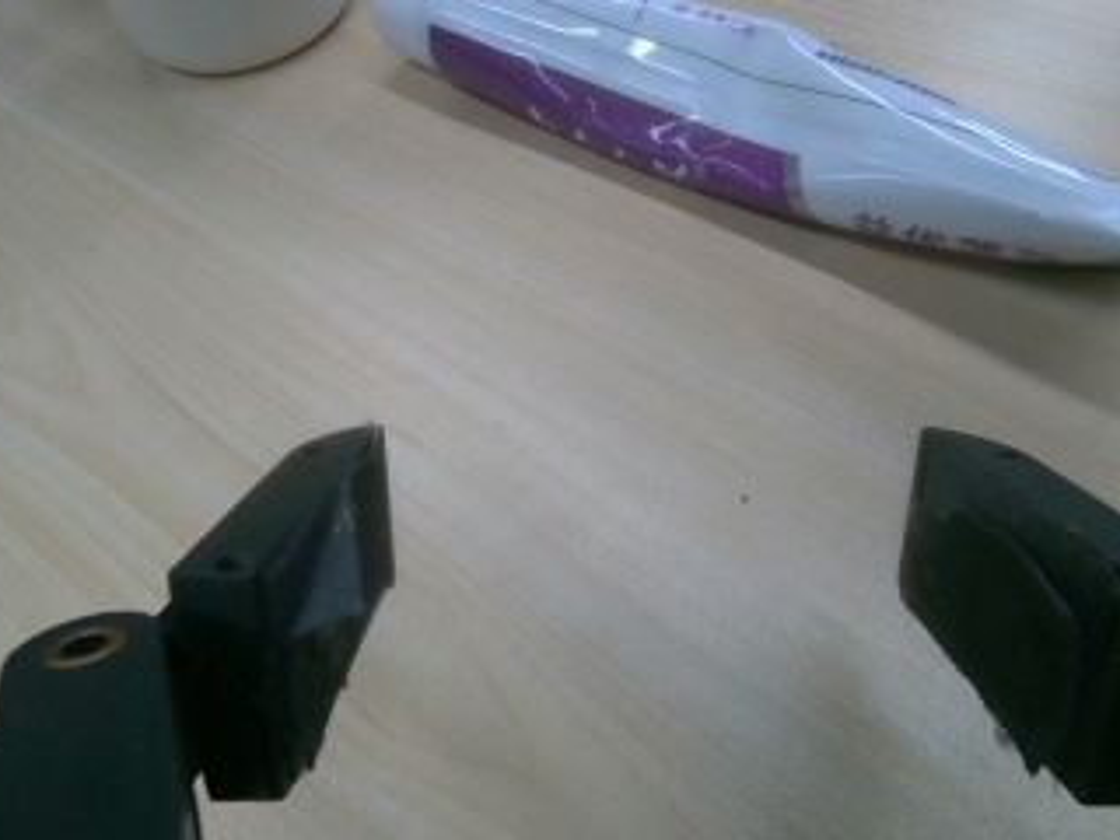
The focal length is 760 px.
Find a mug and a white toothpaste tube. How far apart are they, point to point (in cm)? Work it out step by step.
Mug: pixel (208, 36), depth ≈ 21.3 cm
White toothpaste tube: pixel (708, 96), depth ≈ 16.8 cm
Offset across the image ≈ 13.8 cm
Depth offset = 21.3 - 16.8 = 4.5 cm
Straight-line distance = √(offset across the image² + depth offset²) = √(13.8² + 4.5²) = 14.5 cm
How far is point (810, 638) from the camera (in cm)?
12.8
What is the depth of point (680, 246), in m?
0.174
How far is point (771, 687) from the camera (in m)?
0.124
